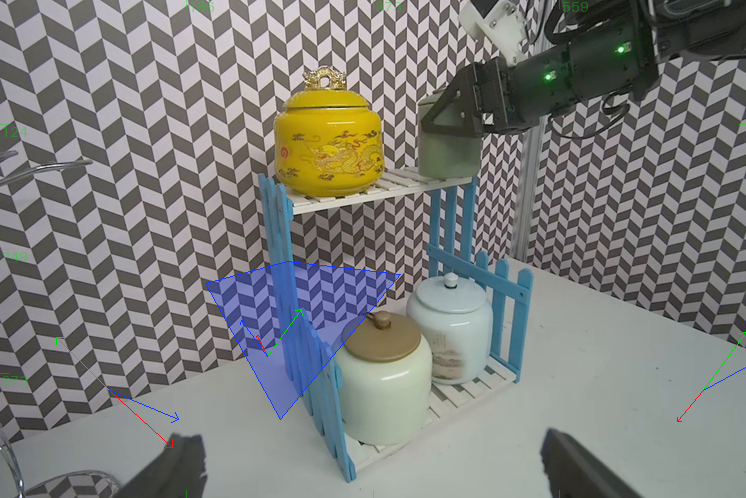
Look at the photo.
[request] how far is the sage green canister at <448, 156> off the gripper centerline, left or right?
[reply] right by 11.9 cm
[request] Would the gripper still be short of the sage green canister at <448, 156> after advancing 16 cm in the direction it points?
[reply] yep
